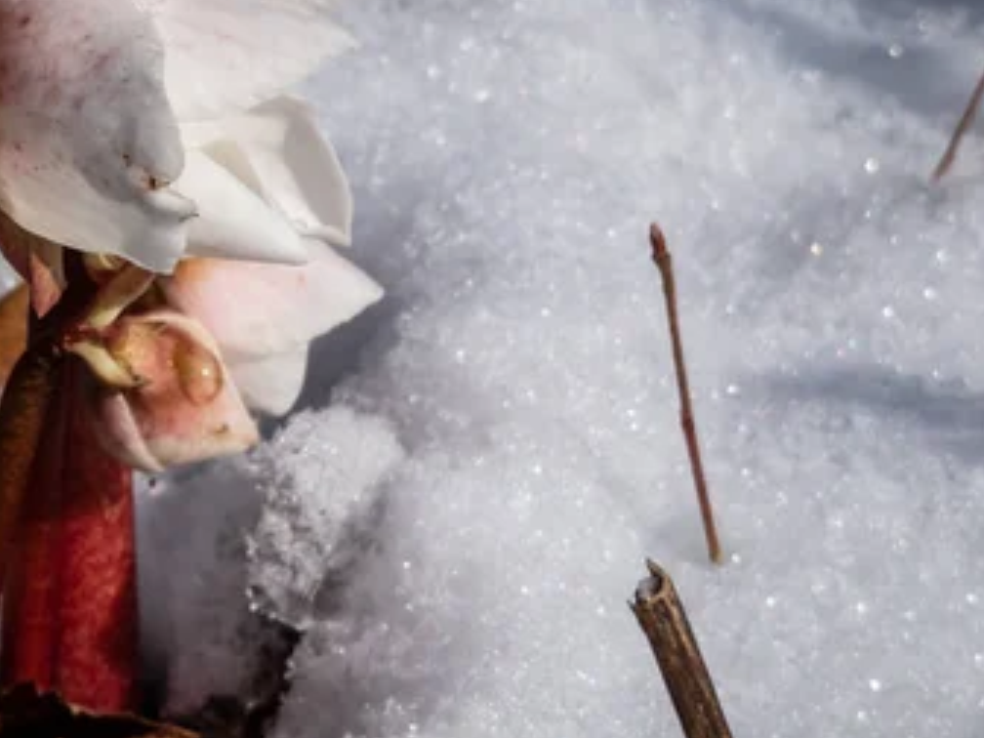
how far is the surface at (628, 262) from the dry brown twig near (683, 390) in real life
58 millimeters
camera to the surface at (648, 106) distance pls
437 millimeters
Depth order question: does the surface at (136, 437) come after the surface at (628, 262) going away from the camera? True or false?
false
